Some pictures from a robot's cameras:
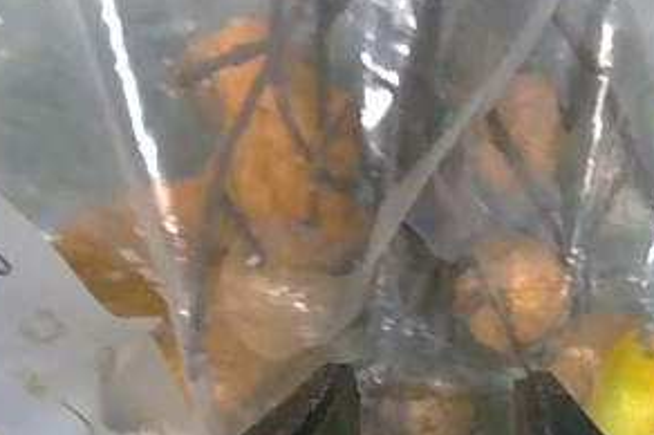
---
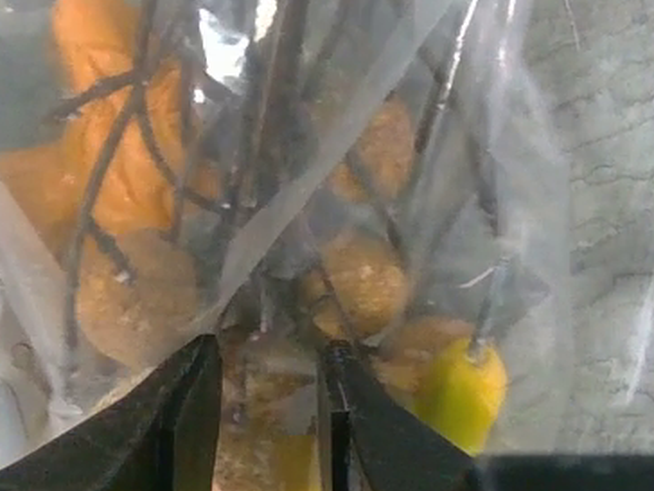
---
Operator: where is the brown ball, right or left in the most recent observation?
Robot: left
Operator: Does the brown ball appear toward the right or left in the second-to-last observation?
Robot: right
